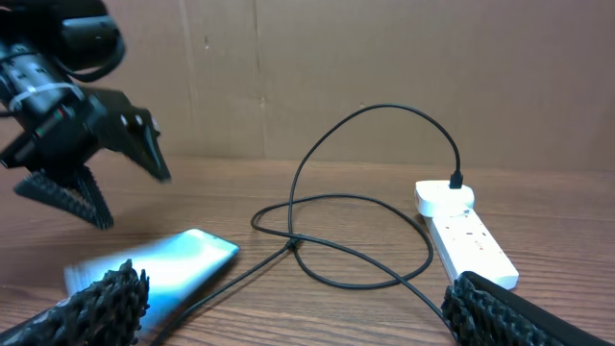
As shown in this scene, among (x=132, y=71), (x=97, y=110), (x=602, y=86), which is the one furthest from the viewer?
(x=132, y=71)

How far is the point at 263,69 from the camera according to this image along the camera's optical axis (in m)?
0.584

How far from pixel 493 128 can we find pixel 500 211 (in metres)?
0.186

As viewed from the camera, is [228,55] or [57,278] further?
[228,55]

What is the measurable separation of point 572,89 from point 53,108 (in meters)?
0.714

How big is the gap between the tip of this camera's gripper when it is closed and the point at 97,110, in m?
0.253

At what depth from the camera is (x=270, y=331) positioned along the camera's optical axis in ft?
0.942

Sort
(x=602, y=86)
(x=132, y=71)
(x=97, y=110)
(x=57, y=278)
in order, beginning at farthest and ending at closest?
(x=132, y=71), (x=602, y=86), (x=57, y=278), (x=97, y=110)

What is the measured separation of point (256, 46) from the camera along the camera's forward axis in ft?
1.869

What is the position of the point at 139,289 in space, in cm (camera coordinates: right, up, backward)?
(-4.8, -3.5, -9.1)

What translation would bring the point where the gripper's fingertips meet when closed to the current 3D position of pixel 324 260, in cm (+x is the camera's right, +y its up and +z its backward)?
(2.4, -7.1, -27.5)

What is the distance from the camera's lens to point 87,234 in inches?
16.96

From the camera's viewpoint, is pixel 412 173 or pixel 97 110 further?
pixel 412 173

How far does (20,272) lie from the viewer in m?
0.365

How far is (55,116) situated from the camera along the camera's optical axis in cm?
25.8

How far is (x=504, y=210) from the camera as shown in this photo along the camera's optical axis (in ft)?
1.498

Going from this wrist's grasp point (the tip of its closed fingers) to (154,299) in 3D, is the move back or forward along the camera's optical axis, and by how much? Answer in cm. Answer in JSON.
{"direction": "forward", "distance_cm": 19.8}

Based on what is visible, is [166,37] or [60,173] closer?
[60,173]

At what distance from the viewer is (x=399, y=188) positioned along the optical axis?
20.61 inches

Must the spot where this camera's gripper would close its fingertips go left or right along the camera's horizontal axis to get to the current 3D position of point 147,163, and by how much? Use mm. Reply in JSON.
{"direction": "left", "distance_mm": 140}

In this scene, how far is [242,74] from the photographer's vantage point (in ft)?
1.947

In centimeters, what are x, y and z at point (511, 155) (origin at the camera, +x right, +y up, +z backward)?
(38.7, 3.0, -57.7)

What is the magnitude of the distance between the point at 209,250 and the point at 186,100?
0.385 meters

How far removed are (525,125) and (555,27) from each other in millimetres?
159

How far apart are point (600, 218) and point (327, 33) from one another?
1.625 feet

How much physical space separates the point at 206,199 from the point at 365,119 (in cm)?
32.3

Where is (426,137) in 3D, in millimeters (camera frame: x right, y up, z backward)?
(230, 64, -589)
